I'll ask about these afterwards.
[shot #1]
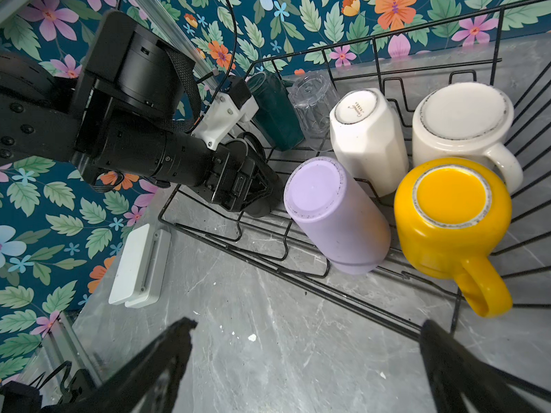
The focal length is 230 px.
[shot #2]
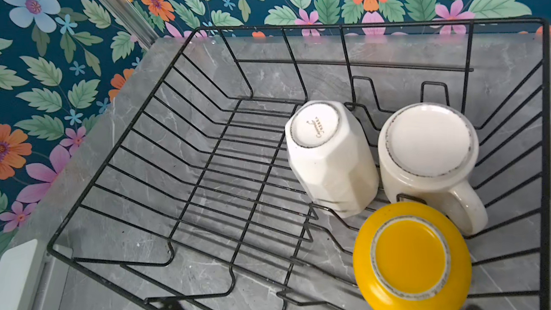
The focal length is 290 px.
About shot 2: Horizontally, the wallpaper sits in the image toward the left.
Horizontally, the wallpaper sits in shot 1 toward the left.
